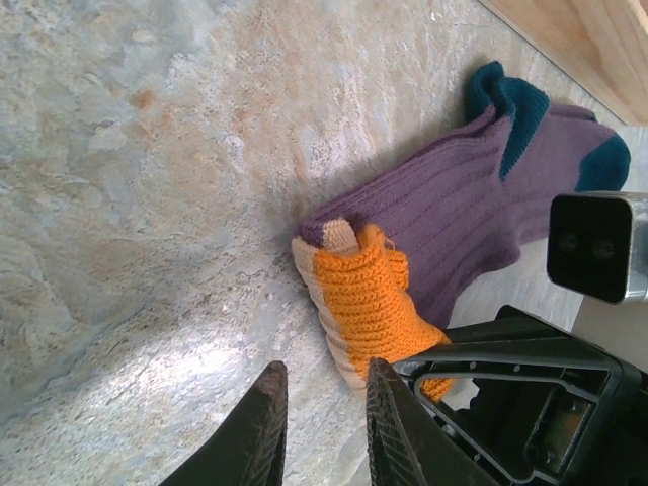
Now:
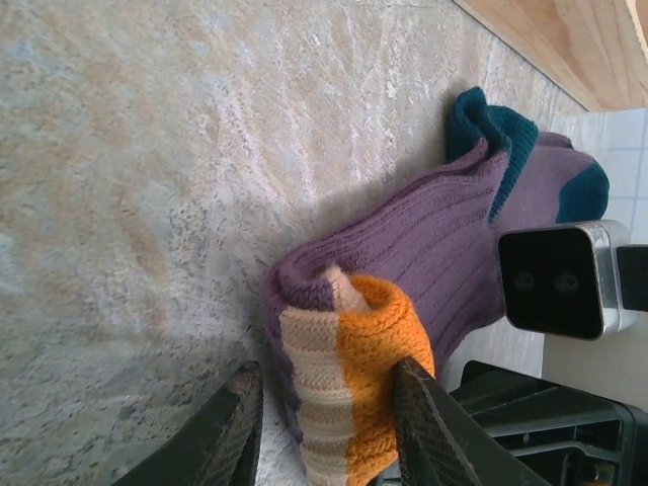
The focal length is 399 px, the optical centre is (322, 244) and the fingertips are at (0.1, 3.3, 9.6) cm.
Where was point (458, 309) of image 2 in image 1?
[469, 251]
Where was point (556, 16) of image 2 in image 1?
[587, 37]
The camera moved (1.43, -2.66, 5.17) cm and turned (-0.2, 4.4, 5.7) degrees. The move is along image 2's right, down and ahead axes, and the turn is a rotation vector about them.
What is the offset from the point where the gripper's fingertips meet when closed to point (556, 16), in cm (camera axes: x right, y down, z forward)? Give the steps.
Same point in image 1: (587, 37)
Lens distortion: small
With the camera's turn undone = (587, 37) rotated by (0.2, -4.4, -5.7) degrees = (525, 22)
Parallax in x = 525 - 556 = -31 px
Pixels from centre = 525 - 322 = 203 px
Depth = (focal length × move right - pixels from centre × move ahead) / parallax = (399 × 1.43 - 203 × 5.17) / (-31) = (570.57 - 1049.51) / (-31) = -478.94 / (-31) = 15.4 cm
Right of the camera ≈ 9.1 cm
Down from the camera ≈ -8.9 cm
From the fingertips = (right, down, depth) - fingertips = (9.1, -8.9, 15.4) - (0.1, 3.3, 9.6) = (9.0, -12.2, 5.8) cm
Would the fingertips close on that exact spot? no
